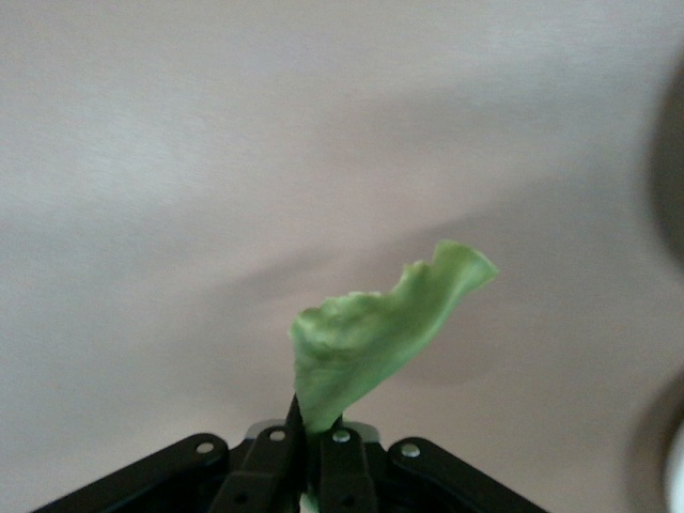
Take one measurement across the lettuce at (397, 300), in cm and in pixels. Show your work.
True size ~ 7.4 cm
Endpoints: (295, 386), (464, 245)
Size in pixels = sqrt((464 - 295)**2 + (386 - 245)**2) = 220 px
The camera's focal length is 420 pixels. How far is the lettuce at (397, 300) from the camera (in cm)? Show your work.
Depth = focal length * true size / size in pixels = 420 * 7.4 / 220 = 14.1 cm
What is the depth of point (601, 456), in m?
0.28
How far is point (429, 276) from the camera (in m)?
0.14
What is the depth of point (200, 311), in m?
0.24
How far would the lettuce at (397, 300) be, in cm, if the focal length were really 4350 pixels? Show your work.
Depth = focal length * true size / size in pixels = 4350 * 7.4 / 220 = 146.3 cm
